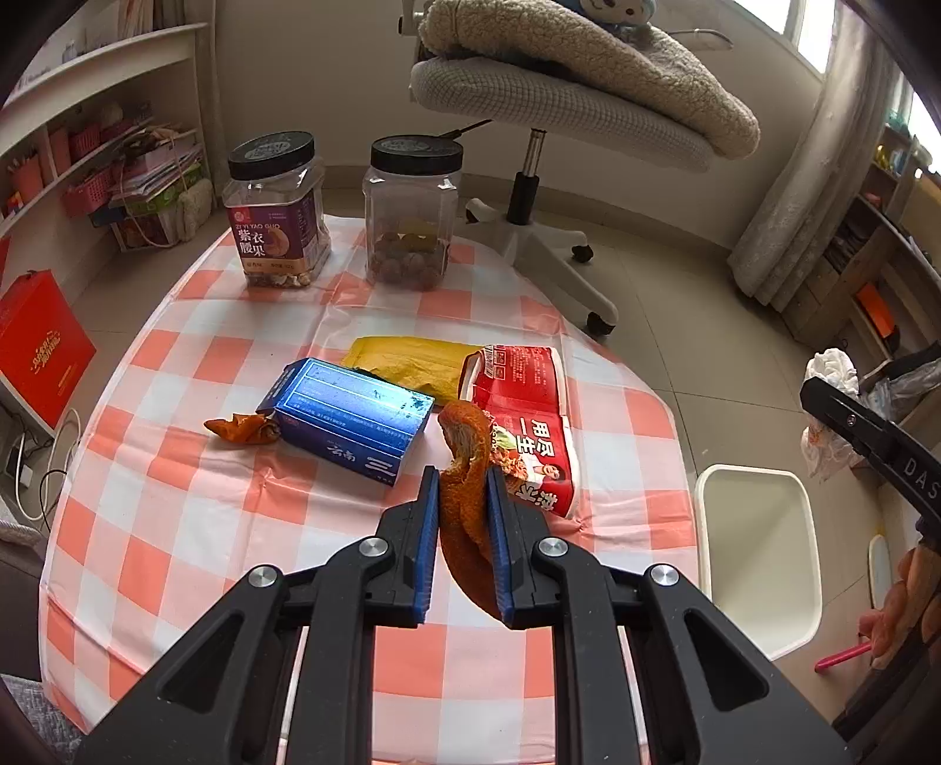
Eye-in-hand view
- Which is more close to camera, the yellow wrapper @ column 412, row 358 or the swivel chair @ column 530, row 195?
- The yellow wrapper
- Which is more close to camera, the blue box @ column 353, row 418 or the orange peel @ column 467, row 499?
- The orange peel
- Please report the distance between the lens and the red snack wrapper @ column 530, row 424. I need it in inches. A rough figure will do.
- 11 inches
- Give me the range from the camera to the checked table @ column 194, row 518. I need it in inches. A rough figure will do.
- 9 inches
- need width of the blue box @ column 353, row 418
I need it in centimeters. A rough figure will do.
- 7 centimeters
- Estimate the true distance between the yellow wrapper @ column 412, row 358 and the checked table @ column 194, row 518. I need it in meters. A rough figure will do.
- 0.23 meters
